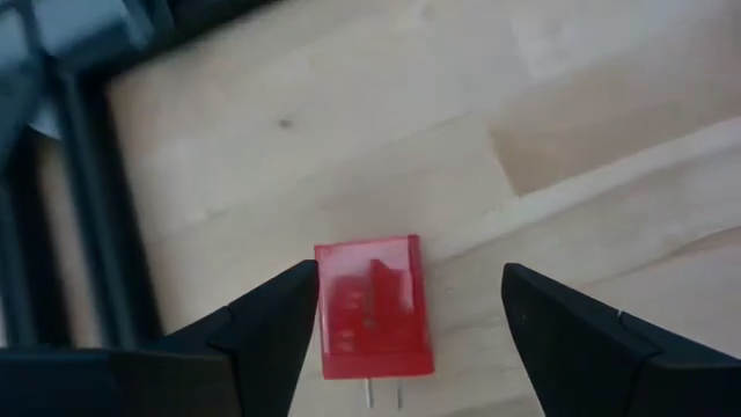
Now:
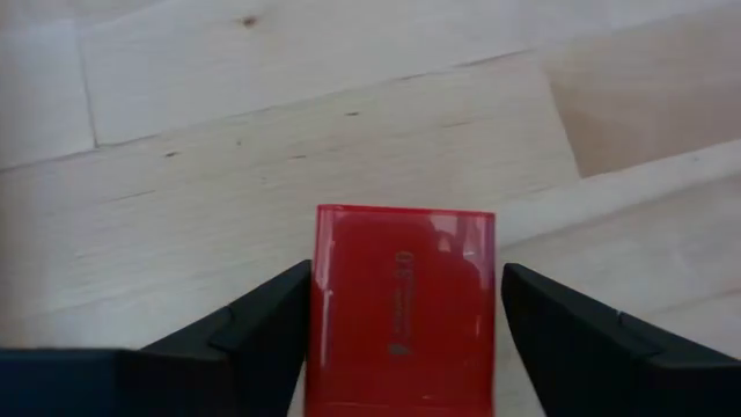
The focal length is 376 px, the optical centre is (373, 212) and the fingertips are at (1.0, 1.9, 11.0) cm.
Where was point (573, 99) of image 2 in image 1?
[510, 140]
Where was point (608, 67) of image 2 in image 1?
[534, 113]
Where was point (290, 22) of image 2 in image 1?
[310, 119]
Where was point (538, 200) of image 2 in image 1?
[487, 217]
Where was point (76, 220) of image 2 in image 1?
[202, 263]
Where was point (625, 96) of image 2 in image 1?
[548, 132]
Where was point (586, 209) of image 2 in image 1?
[522, 218]
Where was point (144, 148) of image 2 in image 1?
[234, 213]
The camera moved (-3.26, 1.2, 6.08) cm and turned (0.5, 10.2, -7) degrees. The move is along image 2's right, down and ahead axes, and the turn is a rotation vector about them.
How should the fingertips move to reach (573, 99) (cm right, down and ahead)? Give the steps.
Same point in image 1: (510, 140)
Lens distortion: small
With the camera's turn undone = (510, 140) rotated by (-0.5, -10.2, 7) degrees = (445, 159)
Disparity in x = 445 - 573 = -128 px
Pixels from centre = 445 - 373 = 72 px
Depth = (focal length × move right - pixels from centre × move ahead) / disparity = (376 × (-3.26) - 72 × 6.08) / (-128) = (-1225.76 - 437.76) / (-128) = -1663.52 / (-128) = 13.0 cm
Right of the camera = (x - centre x) × depth / focal length = (573 - 373) × 13.0 / 376 = 6.9 cm
Down from the camera = (y - centre y) × depth / focal length = (99 - 212) × 13.0 / 376 = -3.9 cm
From the fingertips = (right, down, depth) - fingertips = (6.9, -3.9, 13.0) - (1.0, 1.9, 11.0) = (5.9, -5.8, 2.0) cm
Is that point where the fingertips would close? no
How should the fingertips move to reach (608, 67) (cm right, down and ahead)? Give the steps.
Same point in image 1: (534, 113)
Lens distortion: small
With the camera's turn undone = (534, 113) rotated by (-0.5, -10.2, 7) degrees = (469, 137)
Disparity in x = 469 - 608 = -139 px
Pixels from centre = 469 - 373 = 96 px
Depth = (focal length × move right - pixels from centre × move ahead) / disparity = (376 × (-3.26) - 96 × 6.08) / (-139) = (-1225.76 - 583.68) / (-139) = -1809.44 / (-139) = 13.0 cm
Right of the camera = (x - centre x) × depth / focal length = (608 - 373) × 13.0 / 376 = 8.1 cm
Down from the camera = (y - centre y) × depth / focal length = (67 - 212) × 13.0 / 376 = -5.0 cm
From the fingertips = (right, down, depth) - fingertips = (8.1, -5.0, 13.0) - (1.0, 1.9, 11.0) = (7.1, -6.9, 2.0) cm
Is that point where the fingertips would close? no
